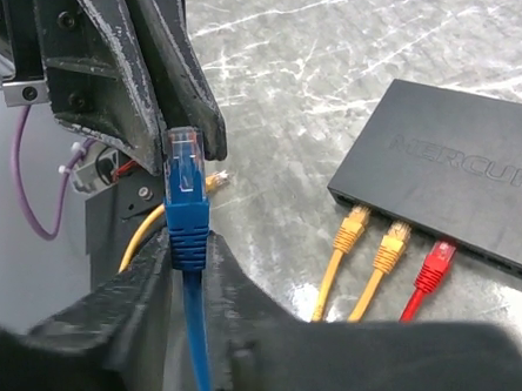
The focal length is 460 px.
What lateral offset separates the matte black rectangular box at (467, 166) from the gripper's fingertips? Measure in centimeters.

Right by 17 centimeters.

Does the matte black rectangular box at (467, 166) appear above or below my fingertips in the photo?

Above.

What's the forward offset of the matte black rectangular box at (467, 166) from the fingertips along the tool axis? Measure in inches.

Around 4 inches.

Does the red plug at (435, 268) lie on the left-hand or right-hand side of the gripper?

Right.

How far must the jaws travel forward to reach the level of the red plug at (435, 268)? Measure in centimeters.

Around 6 centimeters.

